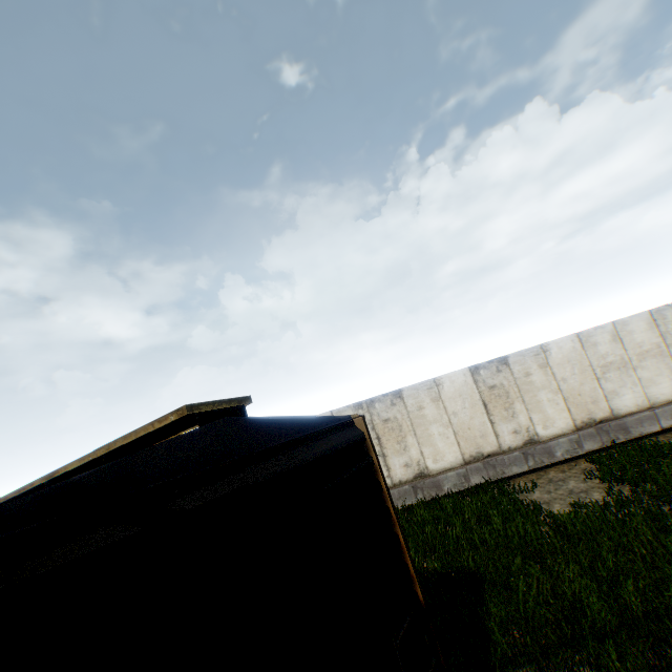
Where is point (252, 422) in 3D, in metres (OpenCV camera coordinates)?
(-0.60, 0.63, 2.43)

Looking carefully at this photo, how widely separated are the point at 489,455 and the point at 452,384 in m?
2.51

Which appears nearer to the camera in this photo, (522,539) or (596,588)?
(596,588)

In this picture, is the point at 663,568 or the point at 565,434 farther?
the point at 565,434

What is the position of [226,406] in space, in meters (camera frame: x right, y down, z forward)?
(-0.75, 0.48, 2.29)

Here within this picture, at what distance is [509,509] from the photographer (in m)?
8.36

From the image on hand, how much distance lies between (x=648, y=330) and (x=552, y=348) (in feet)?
10.1

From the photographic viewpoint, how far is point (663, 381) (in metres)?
10.8

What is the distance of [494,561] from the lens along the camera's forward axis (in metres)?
6.39

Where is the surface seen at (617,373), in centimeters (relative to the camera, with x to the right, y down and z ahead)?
(915, 121, 1091)

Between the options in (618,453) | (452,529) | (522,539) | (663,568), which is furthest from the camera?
(618,453)

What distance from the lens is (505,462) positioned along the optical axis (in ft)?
35.5

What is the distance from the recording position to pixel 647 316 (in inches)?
435

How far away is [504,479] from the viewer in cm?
1044

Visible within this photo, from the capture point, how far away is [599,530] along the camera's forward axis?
21.6 feet

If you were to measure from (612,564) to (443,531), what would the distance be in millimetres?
3725

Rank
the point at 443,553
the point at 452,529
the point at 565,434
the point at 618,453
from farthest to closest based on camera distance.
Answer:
the point at 565,434 > the point at 618,453 > the point at 452,529 > the point at 443,553

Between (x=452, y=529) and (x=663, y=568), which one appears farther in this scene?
(x=452, y=529)

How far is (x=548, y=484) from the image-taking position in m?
9.71

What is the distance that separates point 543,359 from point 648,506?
4966mm

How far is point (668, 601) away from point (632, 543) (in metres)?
0.79

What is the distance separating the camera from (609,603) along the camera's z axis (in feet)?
15.3

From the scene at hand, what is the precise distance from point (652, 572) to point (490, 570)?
2381 millimetres
